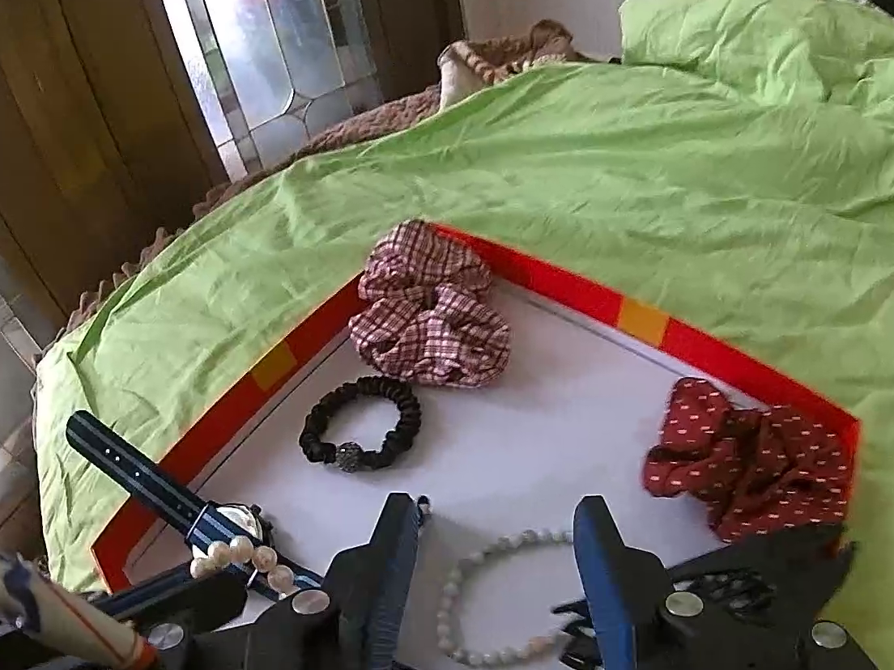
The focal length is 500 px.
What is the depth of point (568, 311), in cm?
26.7
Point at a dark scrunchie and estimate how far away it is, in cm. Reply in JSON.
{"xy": [351, 457], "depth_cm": 21.2}
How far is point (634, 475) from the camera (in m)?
0.21
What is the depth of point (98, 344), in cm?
32.3
